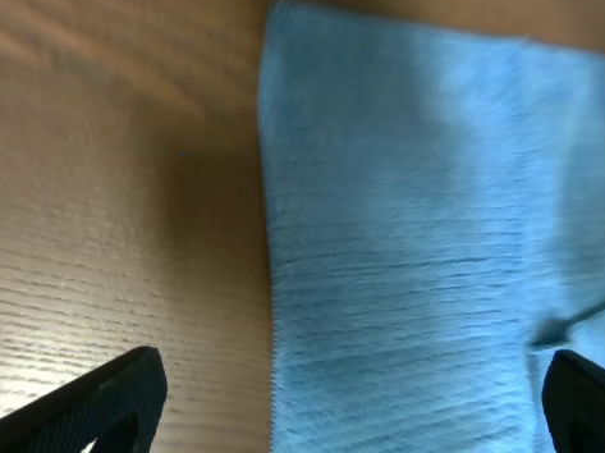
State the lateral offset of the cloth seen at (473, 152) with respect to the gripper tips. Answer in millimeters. right by 69 mm
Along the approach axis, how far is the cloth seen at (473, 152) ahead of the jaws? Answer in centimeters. ~15.6 cm
